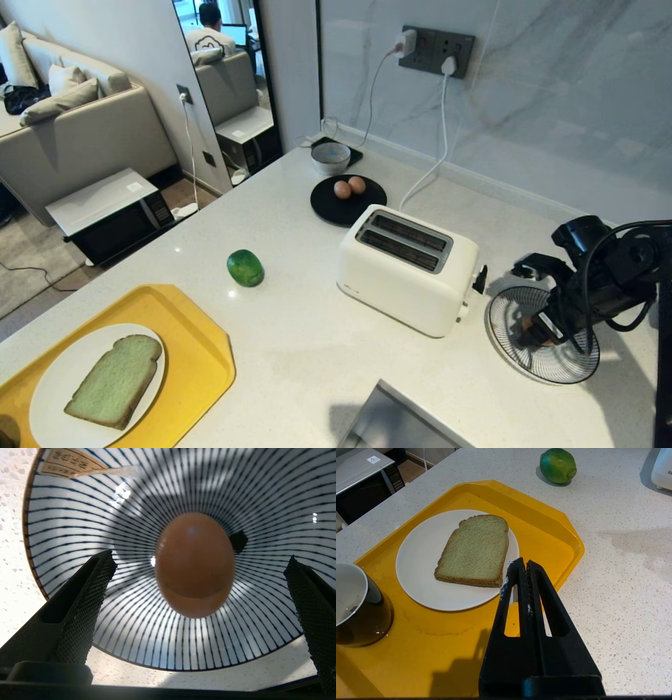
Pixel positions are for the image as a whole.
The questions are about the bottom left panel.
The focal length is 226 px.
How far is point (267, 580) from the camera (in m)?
0.157
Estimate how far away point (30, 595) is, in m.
0.163
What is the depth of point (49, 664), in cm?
6.0
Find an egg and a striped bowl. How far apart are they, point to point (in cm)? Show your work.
Egg: at (195, 563), depth: about 10.8 cm
Striped bowl: at (303, 501), depth: about 12.4 cm
Gap in the image plane: about 7.1 cm
Depth gap = 12.4 - 10.8 = 1.6 cm
Distance = sqrt(gap in the image plane^2 + depth gap^2) = sqrt(7.1^2 + 1.6^2) = 7.3 cm
